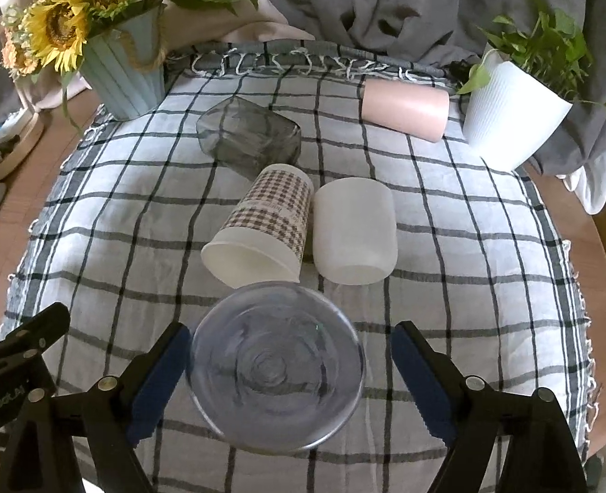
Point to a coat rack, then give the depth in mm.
not found
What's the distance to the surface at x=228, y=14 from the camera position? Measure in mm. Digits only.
337
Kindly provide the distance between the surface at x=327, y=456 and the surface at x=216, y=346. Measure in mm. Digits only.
141
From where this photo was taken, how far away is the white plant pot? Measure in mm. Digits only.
250
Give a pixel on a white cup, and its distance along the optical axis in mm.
x=353, y=232, 192 millimetres
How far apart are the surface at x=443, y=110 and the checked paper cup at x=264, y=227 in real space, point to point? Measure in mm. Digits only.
262
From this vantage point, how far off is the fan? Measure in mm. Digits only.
not found
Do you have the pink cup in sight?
yes
